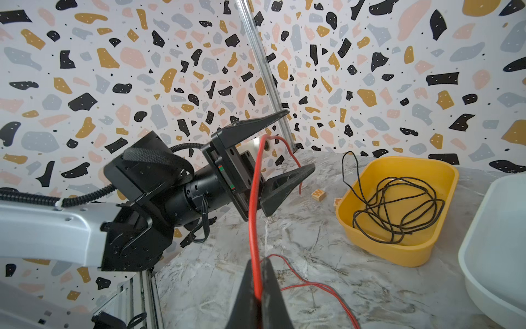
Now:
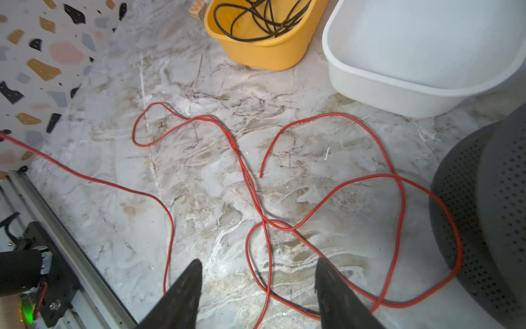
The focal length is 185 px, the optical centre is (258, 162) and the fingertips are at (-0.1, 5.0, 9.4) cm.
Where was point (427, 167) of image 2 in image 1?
out of view
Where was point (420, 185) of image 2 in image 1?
out of view
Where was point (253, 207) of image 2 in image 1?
out of view
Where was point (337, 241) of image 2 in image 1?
out of view
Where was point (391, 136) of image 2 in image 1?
out of view
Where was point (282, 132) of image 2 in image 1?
out of view
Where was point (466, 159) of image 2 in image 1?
out of view
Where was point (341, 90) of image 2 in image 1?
[488, 314]
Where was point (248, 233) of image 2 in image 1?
out of view
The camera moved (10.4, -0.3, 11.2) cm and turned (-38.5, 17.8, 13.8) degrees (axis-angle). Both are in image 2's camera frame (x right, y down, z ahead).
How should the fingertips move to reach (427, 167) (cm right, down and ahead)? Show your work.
Match in image 1: out of view, so can't triangulate
Depth ≈ 19.9 cm
Right of the camera = (x - centre x) * depth / focal length = (427 - 258) * 19.9 / 185 = 18.2 cm
Down from the camera = (y - centre y) * depth / focal length = (167 - 162) * 19.9 / 185 = 0.5 cm
Offset = (right, down, depth) - fingertips = (18.2, 0.5, 19.9) - (-0.1, 5.0, 9.4) = (18.3, -4.5, 10.5) cm
If I closed now, would that point be between the fingertips? no
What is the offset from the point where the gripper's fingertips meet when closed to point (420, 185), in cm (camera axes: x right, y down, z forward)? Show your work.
Match in image 1: out of view, so can't triangulate
Depth ≈ 19.6 cm
Right of the camera = (x - centre x) * depth / focal length = (420 - 258) * 19.6 / 185 = 17.2 cm
Down from the camera = (y - centre y) * depth / focal length = (185 - 162) * 19.6 / 185 = 2.4 cm
Offset = (right, down, depth) - fingertips = (17.2, 2.4, 19.6) - (-0.1, 5.0, 9.4) = (17.3, -2.6, 10.2) cm
If I closed now, would that point be between the fingertips? no
